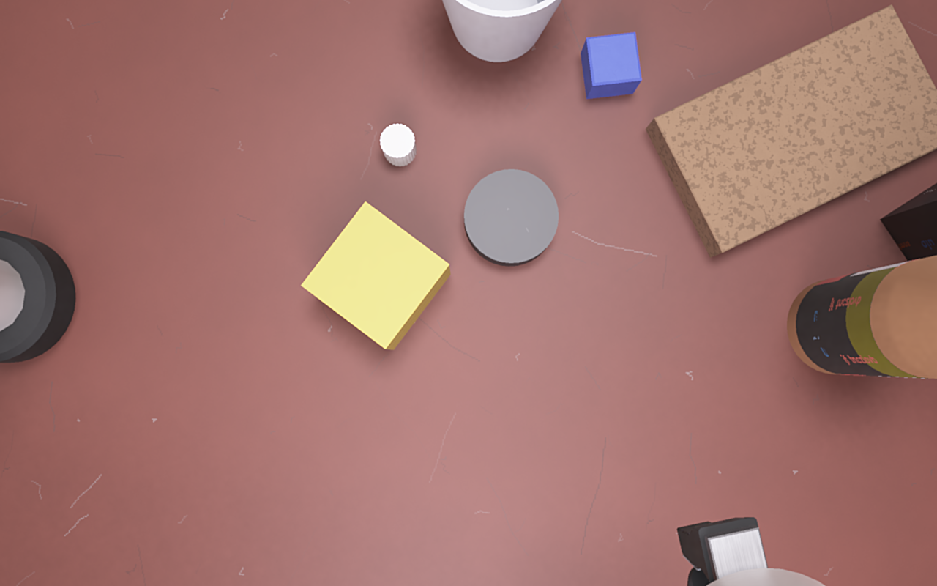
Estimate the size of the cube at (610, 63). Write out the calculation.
Real size ≈ 3.7 cm
Endpoints: (607, 35), (614, 95)
Size in the image = √((614 - 607)² + (95 - 35)²) = 60 px
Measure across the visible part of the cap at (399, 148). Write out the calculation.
Real size ≈ 2.5 cm
Endpoints: (392, 125), (405, 164)
Size in the image = √((405 - 392)² + (164 - 125)²) = 41 px
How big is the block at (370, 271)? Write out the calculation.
Real size ≈ 6.2 cm
Endpoints: (333, 243), (422, 310)
Size in the image = √((422 - 333)² + (310 - 243)²) = 111 px
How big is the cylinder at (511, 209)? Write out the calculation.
Real size ≈ 5.9 cm
Endpoints: (511, 169), (511, 266)
Size in the image = 266 - 169 = 97 px
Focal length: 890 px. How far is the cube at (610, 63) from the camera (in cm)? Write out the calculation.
Depth = focal length · real size / size in the image = 890 · 3.7 / 60 = 54.9 cm
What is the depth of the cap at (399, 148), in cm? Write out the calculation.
Depth = focal length · real size / size in the image = 890 · 2.5 / 41 = 54.3 cm
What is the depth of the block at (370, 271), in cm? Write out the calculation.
Depth = focal length · real size / size in the image = 890 · 6.2 / 111 = 49.7 cm
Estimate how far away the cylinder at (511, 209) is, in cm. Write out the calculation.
Depth = focal length · real size / size in the image = 890 · 5.9 / 97 = 54.1 cm
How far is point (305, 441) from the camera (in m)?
0.547
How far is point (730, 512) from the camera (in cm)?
54.5
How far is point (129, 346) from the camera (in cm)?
55.1
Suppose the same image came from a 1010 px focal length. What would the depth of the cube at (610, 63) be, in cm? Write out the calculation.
Depth = focal length · real size / size in the image = 1010 · 3.7 / 60 = 62.3 cm
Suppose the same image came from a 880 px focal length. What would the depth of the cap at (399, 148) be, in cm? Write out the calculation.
Depth = focal length · real size / size in the image = 880 · 2.5 / 41 = 53.7 cm
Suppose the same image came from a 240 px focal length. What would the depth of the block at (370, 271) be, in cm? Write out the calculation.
Depth = focal length · real size / size in the image = 240 · 6.2 / 111 = 13.4 cm
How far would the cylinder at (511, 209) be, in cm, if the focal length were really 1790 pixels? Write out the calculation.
Depth = focal length · real size / size in the image = 1790 · 5.9 / 97 = 108.9 cm
